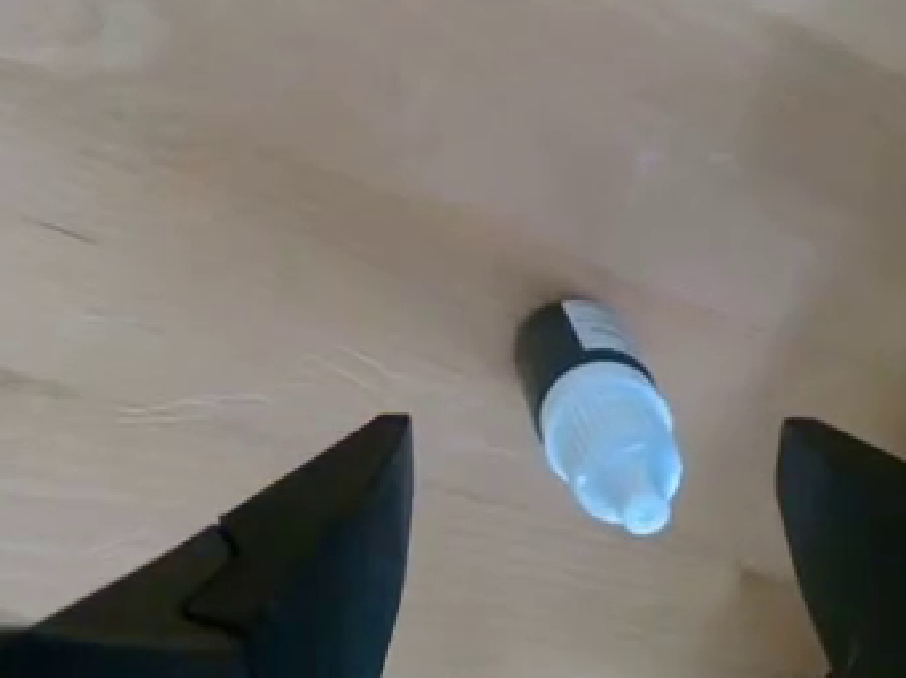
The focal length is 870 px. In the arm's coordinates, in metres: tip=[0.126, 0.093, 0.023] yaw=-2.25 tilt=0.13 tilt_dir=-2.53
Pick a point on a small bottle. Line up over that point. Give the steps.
Small bottle: at (596, 413)
Spot straight below the gripper: (607, 449)
Offset right in the image ≈ 0.000 m
Offset up in the image ≈ 0.002 m
Image right, in the arm's axes = (cos(yaw), sin(yaw)) = (cos(-2.25), sin(-2.25)) = (-0.628, -0.778)
Image up, in the arm's axes = (-sin(yaw), cos(yaw)) = (0.778, -0.628)
Move = offset right × image right + offset up × image up = 0.000 × (-0.628, -0.778) + 0.002 × (0.778, -0.628) = (0.002, -0.001) m
Goal = tip + move = (0.126, 0.093) + (0.002, -0.001) = (0.128, 0.092) m
Length of the move = √(0.002² + (-0.001)²) = 0.002 m
Lined up before moving (within 0.02 m)? 0.002 < 0.02, so yes
